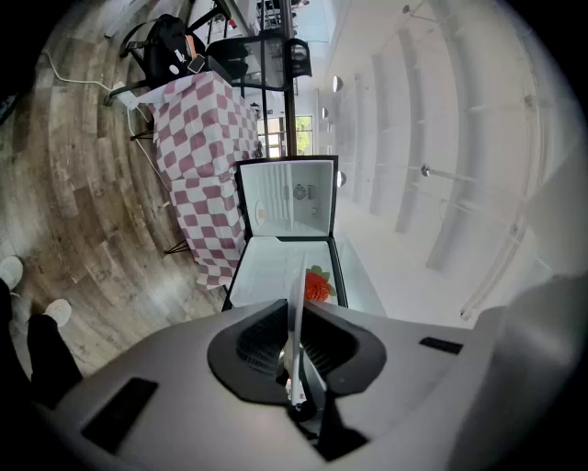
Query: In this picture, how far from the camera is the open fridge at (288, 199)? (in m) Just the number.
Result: 0.845
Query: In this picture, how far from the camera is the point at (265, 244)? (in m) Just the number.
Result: 0.665
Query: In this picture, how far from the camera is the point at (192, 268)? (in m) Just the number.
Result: 1.172
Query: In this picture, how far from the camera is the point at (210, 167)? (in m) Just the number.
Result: 0.489
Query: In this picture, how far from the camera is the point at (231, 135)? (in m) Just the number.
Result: 0.543
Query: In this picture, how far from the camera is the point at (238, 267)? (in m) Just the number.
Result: 0.538
